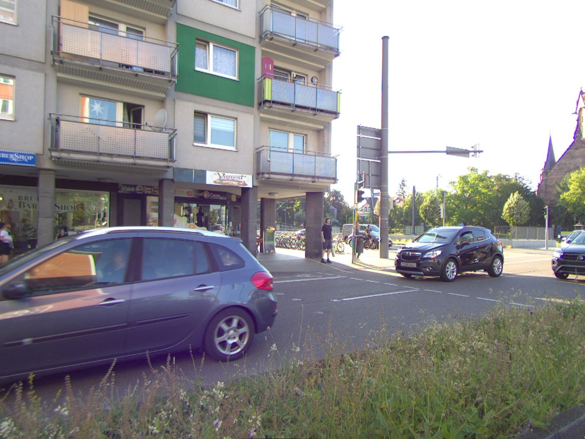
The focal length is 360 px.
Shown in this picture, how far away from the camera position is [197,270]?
14.5 ft

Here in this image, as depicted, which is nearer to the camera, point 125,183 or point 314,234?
point 125,183

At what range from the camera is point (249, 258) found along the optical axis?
14.4 feet

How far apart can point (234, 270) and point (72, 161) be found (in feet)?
33.1

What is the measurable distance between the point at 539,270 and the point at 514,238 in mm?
21394

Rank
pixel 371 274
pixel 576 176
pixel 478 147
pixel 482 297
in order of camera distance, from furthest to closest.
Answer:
1. pixel 576 176
2. pixel 478 147
3. pixel 371 274
4. pixel 482 297

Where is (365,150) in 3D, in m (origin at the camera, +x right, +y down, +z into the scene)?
(3.99, -3.61, 19.85)

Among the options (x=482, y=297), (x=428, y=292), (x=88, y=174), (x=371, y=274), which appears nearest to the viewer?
(x=482, y=297)

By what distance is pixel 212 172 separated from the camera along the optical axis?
14202 mm

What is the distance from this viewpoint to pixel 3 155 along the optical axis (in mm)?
10435

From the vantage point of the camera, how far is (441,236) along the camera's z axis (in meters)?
13.3

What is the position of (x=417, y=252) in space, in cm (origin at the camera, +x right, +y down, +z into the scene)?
(395, 101, 1153)

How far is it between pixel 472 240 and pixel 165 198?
1076 cm

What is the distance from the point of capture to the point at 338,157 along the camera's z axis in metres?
16.4

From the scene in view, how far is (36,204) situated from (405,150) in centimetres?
1766

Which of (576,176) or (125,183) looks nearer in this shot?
(125,183)

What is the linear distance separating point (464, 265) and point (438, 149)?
476 inches

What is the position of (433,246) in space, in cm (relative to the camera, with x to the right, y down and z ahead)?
(437, 80, 1134)

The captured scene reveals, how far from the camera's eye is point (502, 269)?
41.4 feet

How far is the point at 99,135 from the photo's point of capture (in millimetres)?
11262

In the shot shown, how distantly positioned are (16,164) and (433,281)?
13182 millimetres

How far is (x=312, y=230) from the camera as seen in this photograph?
1736 centimetres

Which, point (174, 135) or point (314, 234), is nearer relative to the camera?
point (174, 135)
